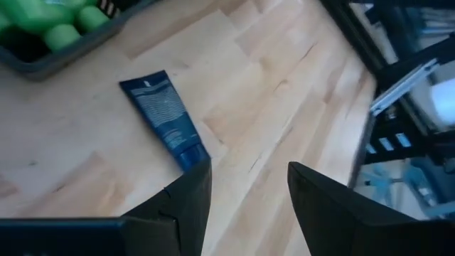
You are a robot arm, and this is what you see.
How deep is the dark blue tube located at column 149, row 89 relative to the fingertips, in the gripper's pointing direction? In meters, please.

0.118 meters

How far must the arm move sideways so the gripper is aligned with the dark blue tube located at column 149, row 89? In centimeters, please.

Left 8.5 centimeters

